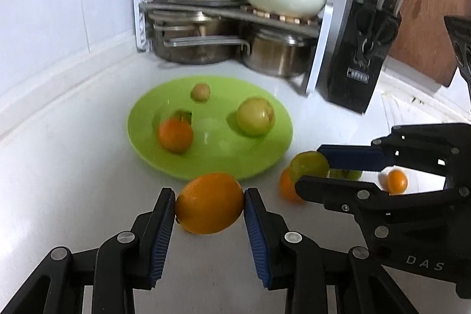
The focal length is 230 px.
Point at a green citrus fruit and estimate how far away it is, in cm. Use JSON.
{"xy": [308, 164], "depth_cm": 14.5}
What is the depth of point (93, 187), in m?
0.233
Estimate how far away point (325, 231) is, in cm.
20.1
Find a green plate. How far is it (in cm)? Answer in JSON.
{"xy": [253, 160], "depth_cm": 25.6}
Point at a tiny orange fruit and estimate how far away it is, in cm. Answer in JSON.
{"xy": [397, 181], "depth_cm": 21.8}
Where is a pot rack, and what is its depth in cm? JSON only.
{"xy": [230, 12], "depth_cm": 35.8}
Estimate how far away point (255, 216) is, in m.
0.094
